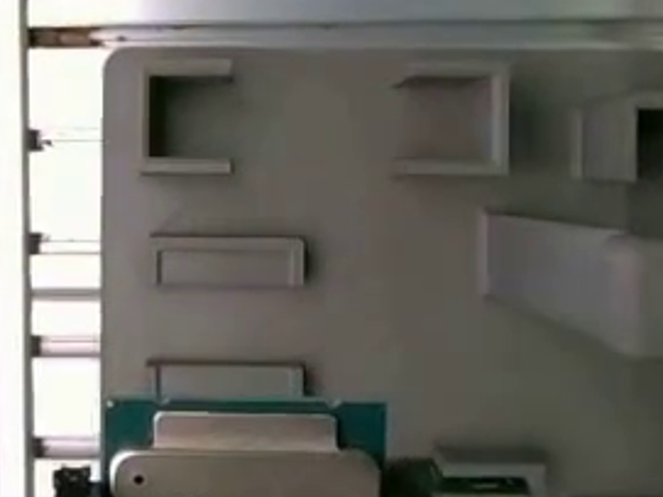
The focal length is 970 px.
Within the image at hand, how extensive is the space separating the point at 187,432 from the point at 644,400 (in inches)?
10.91

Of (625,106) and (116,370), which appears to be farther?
(116,370)

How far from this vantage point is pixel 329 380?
376 millimetres

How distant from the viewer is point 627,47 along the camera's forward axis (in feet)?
1.273

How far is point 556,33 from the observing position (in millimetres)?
384

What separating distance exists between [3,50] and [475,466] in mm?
233

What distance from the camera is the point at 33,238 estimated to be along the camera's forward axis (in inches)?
14.38

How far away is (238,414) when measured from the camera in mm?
159

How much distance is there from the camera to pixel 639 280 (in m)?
0.242

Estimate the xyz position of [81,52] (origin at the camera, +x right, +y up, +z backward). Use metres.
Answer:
(-0.096, 0.075, -0.360)

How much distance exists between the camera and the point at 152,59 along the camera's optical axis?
35.8 centimetres

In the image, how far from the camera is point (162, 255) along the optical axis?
354 millimetres

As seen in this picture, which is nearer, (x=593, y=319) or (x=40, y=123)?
(x=593, y=319)

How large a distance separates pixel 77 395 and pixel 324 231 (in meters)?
0.115

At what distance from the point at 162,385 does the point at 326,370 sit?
62 mm

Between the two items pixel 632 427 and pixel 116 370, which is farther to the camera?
pixel 632 427

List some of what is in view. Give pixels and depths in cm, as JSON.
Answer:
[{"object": "pale grey slotted holder tray", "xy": [363, 209], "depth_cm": 37.1}]

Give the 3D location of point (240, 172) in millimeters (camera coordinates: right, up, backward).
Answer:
(-34, 29, -364)
